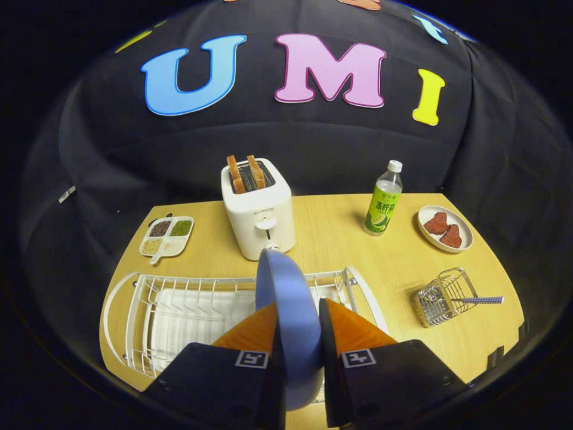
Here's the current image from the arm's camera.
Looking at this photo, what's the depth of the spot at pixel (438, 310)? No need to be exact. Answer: 9 inches
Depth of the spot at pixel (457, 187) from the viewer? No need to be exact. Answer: 28 inches
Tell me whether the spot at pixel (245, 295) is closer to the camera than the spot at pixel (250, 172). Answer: Yes
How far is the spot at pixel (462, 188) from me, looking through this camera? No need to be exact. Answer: 27 inches
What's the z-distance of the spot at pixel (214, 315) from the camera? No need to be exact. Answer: 12 inches
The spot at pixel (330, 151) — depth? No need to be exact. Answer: 23 inches
